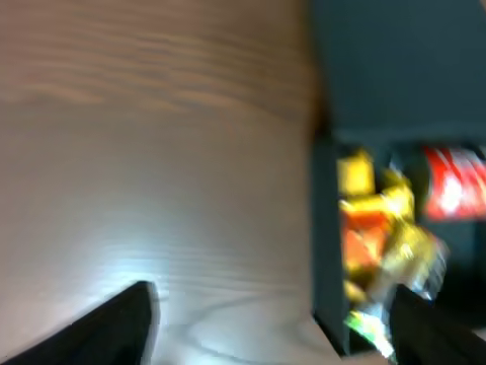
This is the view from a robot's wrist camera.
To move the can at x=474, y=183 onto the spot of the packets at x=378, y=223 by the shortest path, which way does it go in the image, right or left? left
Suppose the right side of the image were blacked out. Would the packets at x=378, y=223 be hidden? yes
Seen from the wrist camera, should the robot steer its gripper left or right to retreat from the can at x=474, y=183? left
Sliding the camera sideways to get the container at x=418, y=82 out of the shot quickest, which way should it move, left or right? left
